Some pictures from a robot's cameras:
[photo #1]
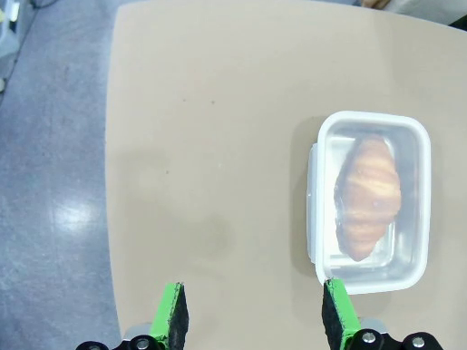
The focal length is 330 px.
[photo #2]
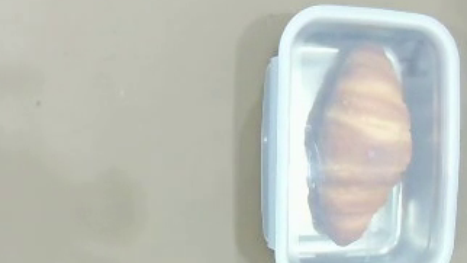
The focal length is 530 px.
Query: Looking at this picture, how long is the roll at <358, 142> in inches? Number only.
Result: 5.3
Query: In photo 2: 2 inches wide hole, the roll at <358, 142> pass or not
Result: No.
